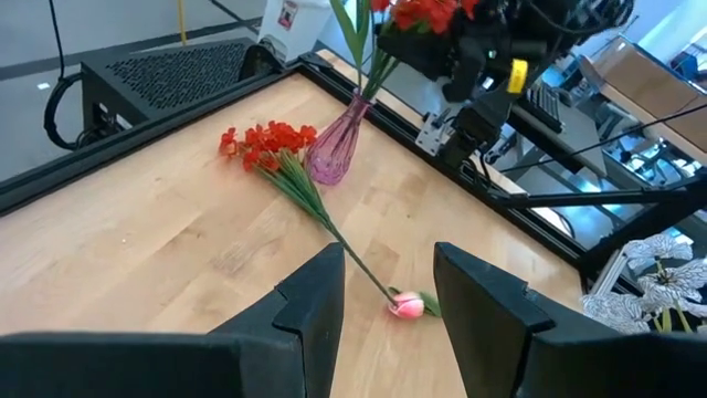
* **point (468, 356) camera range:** 0.083 m
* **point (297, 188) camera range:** 0.503 m
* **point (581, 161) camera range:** 1.112 m
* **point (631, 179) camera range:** 2.286 m
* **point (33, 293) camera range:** 0.293 m
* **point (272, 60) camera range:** 0.669 m
